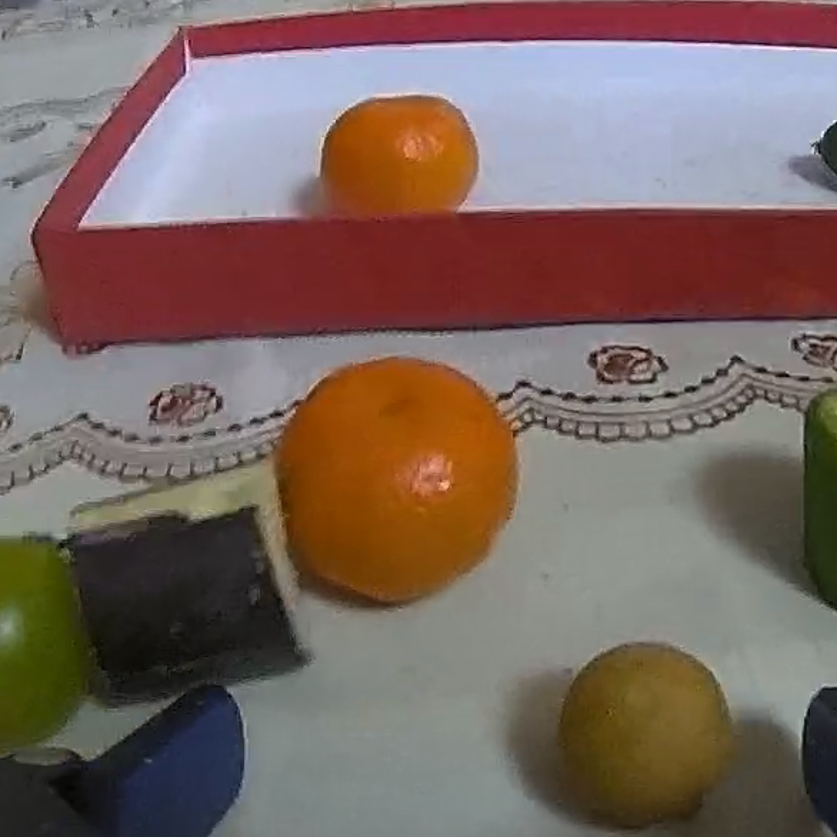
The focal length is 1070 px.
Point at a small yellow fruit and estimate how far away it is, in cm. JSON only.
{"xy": [644, 736], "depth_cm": 14.0}
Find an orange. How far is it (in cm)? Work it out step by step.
Location: (400, 154)
Edge pixels: (320, 159), (477, 151)
Size in pixels = √((477 - 320)² + (159 - 151)²) = 157 px
Actual size ≈ 4.3 cm
Depth = focal length × actual size / size in pixels = 1070 × 4.3 / 157 = 29.3 cm
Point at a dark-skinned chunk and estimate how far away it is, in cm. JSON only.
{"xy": [187, 602], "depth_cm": 15.2}
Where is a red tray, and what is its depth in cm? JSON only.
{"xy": [616, 274], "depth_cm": 25.0}
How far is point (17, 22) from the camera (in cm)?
53.1
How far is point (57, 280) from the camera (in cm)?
24.0
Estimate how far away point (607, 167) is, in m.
0.336
